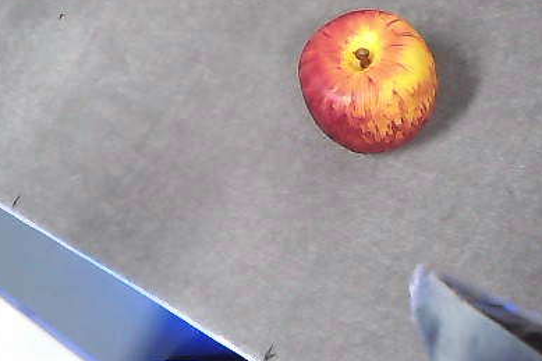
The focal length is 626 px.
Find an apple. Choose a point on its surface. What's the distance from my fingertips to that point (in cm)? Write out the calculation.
Where the fingertips would meet: pixel (201, 282), depth ≈ 13.4 cm
Apple: pixel (368, 80), depth ≈ 31.2 cm
Forward = object depth - fingertip depth = 31.2 - 13.4 = 17.8 cm
Right of the fingertips ≈ 8.3 cm
Down from the fingertips ≈ -6.6 cm
Distance = sqrt(forward^2 + right^2 + down^2) = sqrt(17.8^2 + 8.3^2 + (-6.6)^2) = 20.7 cm
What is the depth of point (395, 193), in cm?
35.2
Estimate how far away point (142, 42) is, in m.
0.47
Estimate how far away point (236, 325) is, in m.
0.36
